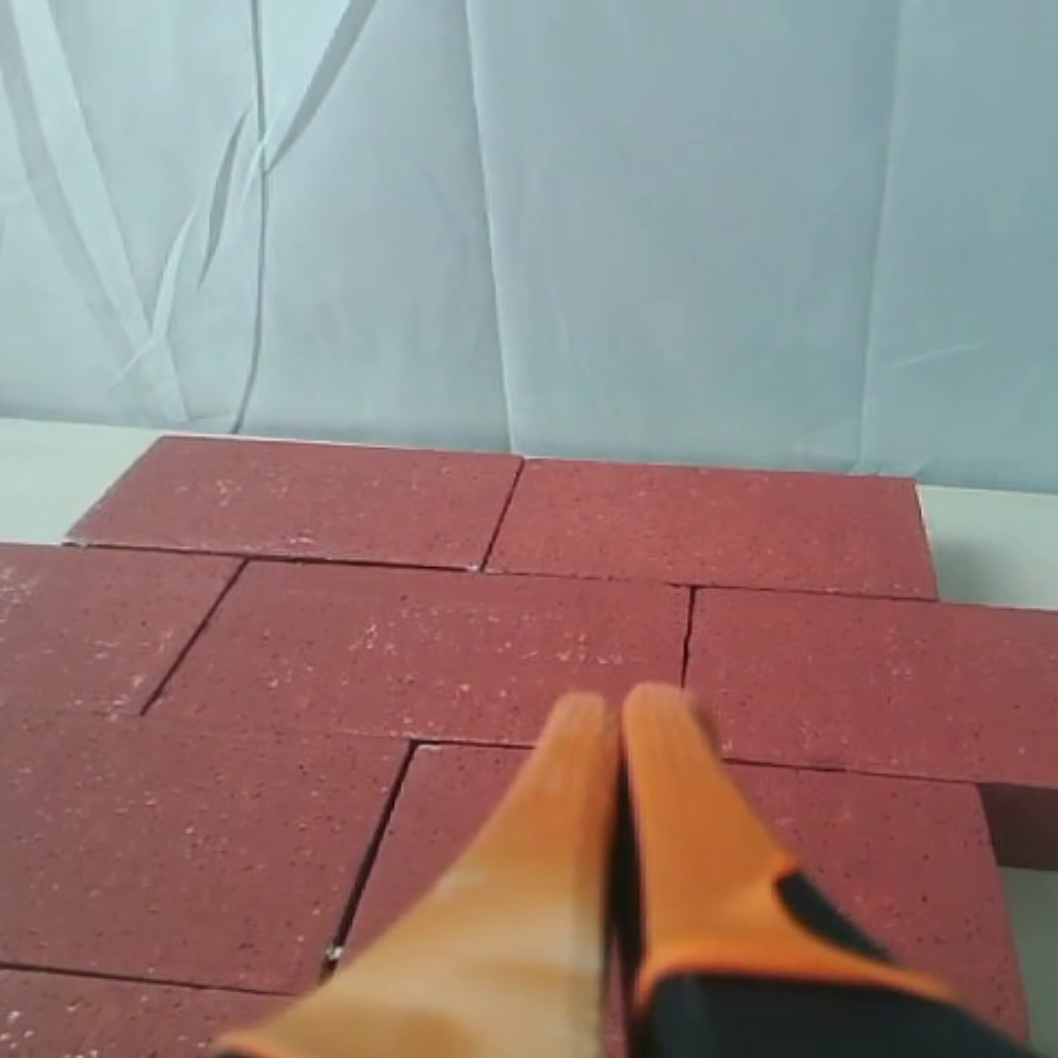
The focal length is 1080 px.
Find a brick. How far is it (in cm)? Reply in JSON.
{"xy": [583, 519], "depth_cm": 61.5}
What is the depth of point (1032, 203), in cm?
64.8
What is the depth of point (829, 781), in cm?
45.2
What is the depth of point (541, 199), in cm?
69.1
